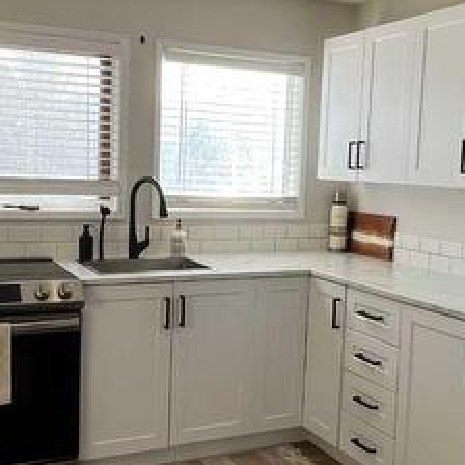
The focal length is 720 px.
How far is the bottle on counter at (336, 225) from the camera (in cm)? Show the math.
Opposite edges: (339, 191), (337, 252)
True span ~ 36.0 cm
Span in pixels = sqrt((339 - 337)**2 + (252 - 191)**2) = 61 px
Depth = focal length * true span / span in pixels = 720 * 36.0 / 61 = 424.9 cm
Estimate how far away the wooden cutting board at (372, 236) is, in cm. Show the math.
Opposite edges: (348, 233), (395, 239)
True span ~ 26.5 cm
Span in pixels = sqrt((395 - 348)**2 + (239 - 233)**2) = 47 px
Depth = focal length * true span / span in pixels = 720 * 26.5 / 47 = 406.0 cm
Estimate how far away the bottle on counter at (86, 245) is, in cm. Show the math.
Opposite edges: (86, 223), (85, 263)
True span ~ 19.6 cm
Span in pixels = sqrt((86 - 85)**2 + (263 - 223)**2) = 40 px
Depth = focal length * true span / span in pixels = 720 * 19.6 / 40 = 352.8 cm
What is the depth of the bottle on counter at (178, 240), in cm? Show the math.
Opposite edges: (179, 219), (177, 257)
True span ~ 20.2 cm
Span in pixels = sqrt((179 - 177)**2 + (257 - 219)**2) = 38 px
Depth = focal length * true span / span in pixels = 720 * 20.2 / 38 = 382.7 cm
